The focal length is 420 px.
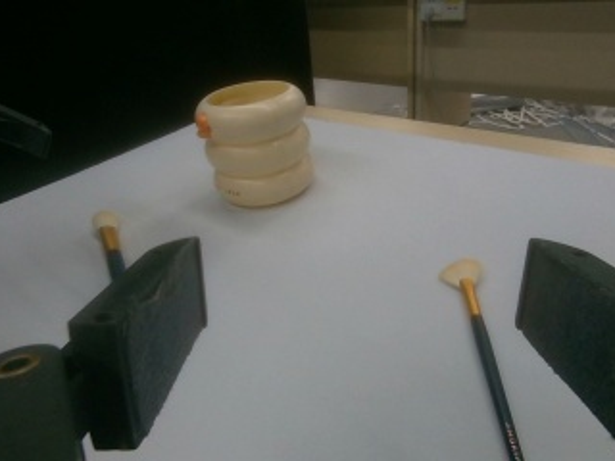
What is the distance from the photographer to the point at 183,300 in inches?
3.52

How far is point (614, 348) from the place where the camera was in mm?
71

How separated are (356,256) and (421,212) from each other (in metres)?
0.083

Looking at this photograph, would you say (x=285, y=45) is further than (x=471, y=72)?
No

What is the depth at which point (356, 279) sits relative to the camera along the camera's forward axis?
303 millimetres

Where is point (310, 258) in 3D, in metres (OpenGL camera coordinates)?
(0.003, -0.022, -0.333)

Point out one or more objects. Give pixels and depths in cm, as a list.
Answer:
- holder (258, 145): 37.2 cm

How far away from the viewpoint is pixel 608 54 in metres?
1.334

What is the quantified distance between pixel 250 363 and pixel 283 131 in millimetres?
208

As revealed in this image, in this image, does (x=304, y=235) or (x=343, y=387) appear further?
(x=304, y=235)

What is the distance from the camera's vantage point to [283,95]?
0.372m

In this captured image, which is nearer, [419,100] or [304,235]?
[304,235]

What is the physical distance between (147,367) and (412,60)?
6.024 ft

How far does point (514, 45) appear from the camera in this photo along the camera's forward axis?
4.885 feet

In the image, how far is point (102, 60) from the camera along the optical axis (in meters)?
0.794

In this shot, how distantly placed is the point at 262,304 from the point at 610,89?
161.2cm

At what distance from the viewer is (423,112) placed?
5.941ft

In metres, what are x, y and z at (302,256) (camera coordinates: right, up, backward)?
(-0.003, -0.021, -0.336)
